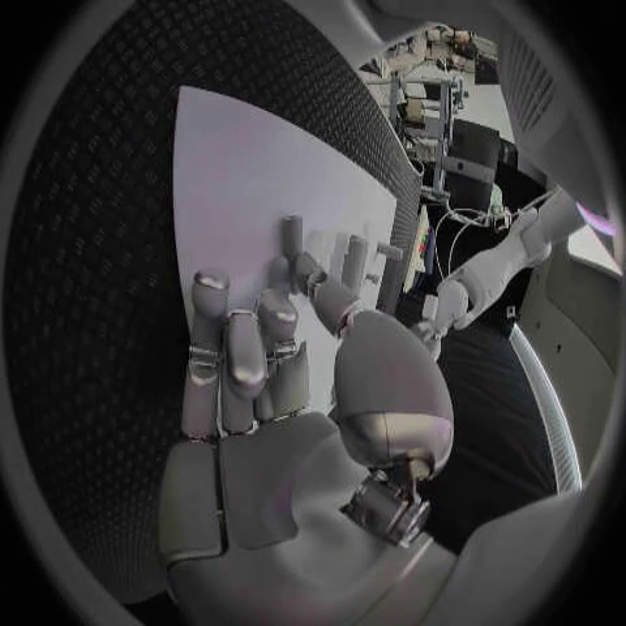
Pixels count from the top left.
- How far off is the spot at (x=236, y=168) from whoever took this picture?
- The depth is 86 mm.
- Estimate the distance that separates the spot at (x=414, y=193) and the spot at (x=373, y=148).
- I get 358 mm.
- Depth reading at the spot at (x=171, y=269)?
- The spot at (x=171, y=269) sits about 79 mm away.
